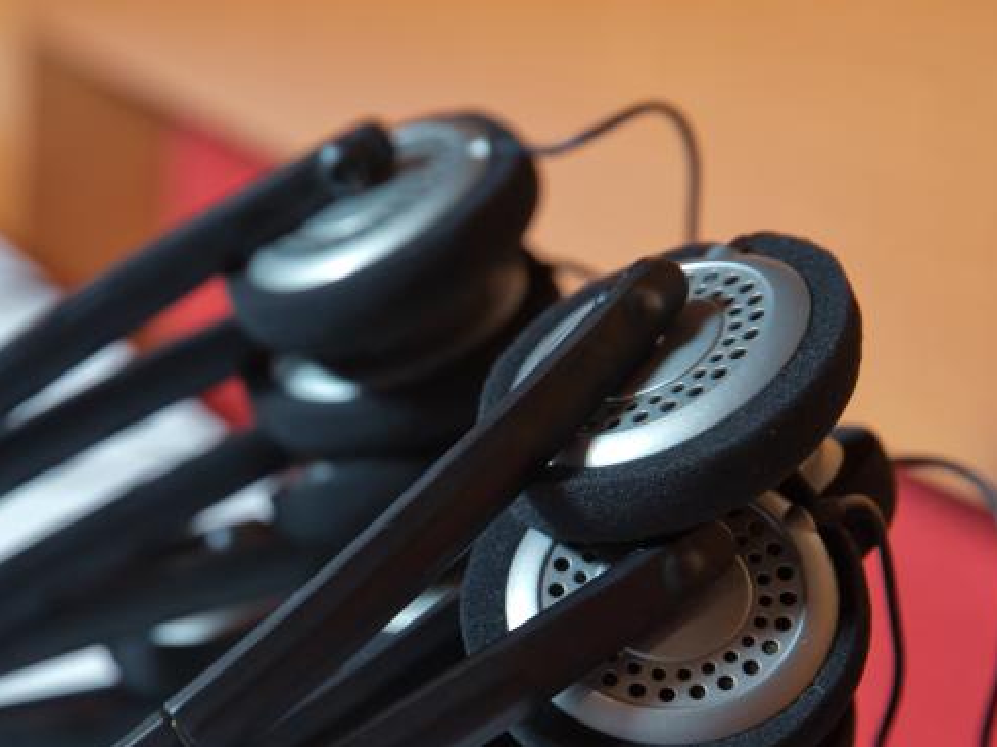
Operator: Tell me the distance from the viewpoint to the headphone ear cup at 699,664.
Robot: ~15.7 in
Operator: How long is the silver speaker grille at 707,639?
Robot: ~1.6 in
